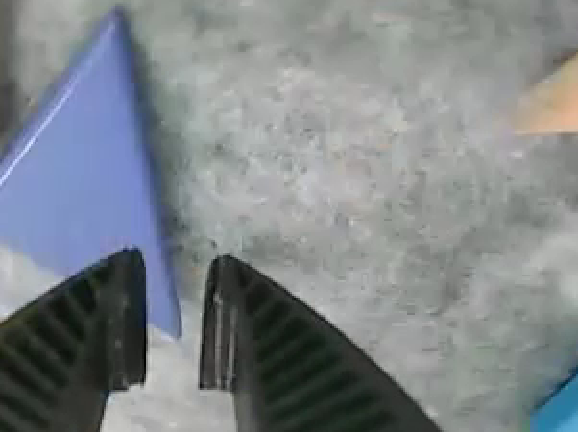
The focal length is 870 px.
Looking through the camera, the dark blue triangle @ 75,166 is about 14.5 centimetres away.
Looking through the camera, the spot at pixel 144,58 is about 14.3 centimetres away.
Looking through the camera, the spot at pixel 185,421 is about 19.9 centimetres away.
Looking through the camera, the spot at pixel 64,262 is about 15.7 centimetres away.
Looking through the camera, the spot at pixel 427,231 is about 16.8 centimetres away.
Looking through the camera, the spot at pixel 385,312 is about 18.0 centimetres away.
